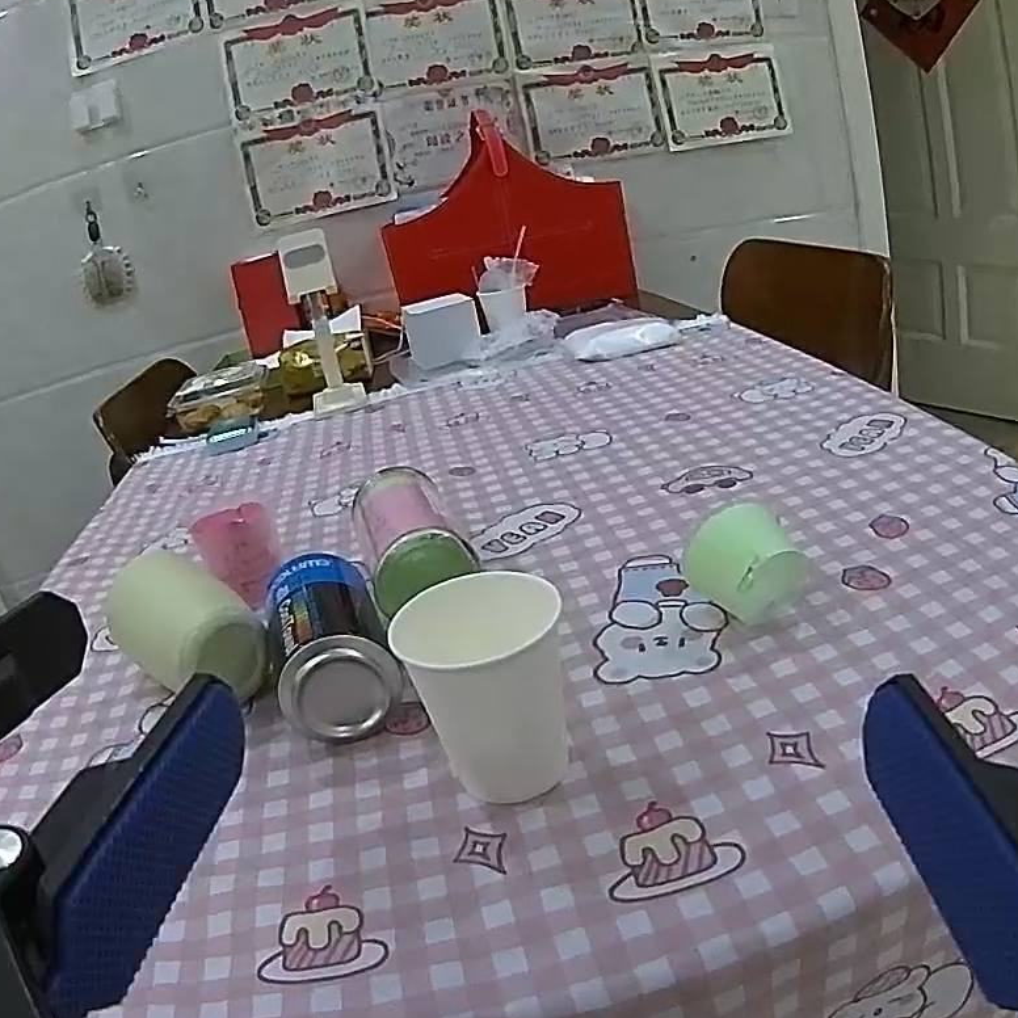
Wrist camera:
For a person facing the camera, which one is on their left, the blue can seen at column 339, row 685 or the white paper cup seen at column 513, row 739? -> the white paper cup
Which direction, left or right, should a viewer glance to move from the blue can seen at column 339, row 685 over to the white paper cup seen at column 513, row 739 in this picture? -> right
